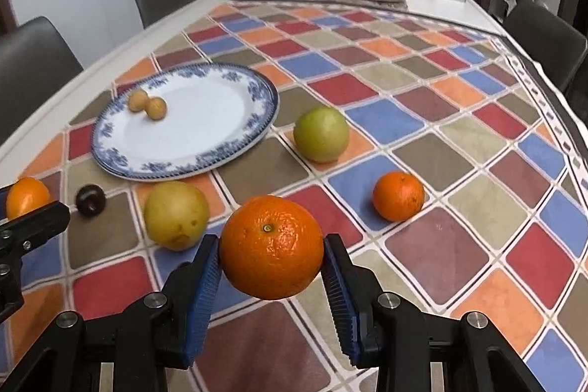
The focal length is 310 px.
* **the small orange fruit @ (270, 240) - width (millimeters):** 37
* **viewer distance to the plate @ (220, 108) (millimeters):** 343
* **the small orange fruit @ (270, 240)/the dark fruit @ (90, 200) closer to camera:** small orange fruit
